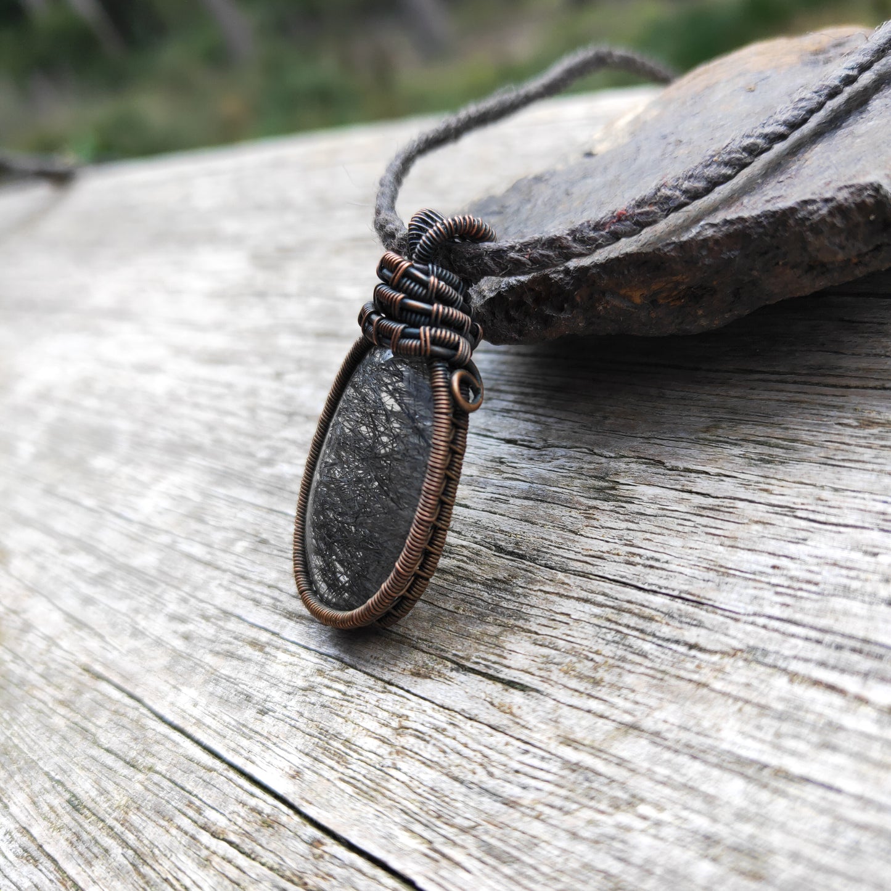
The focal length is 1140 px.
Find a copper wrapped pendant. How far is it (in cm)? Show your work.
Position in the image: (390, 438)
Endpoints: (344, 628), (444, 221)
Apparent span = sqrt((444 - 344)**2 + (628 - 221)**2) = 419 px
Real span ~ 4.8 cm
Depth = focal length * real span / apparent span = 1140 * 4.8 / 419 = 13.1 cm
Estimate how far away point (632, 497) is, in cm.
13.7
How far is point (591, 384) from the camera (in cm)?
15.4
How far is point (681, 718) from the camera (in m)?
0.12
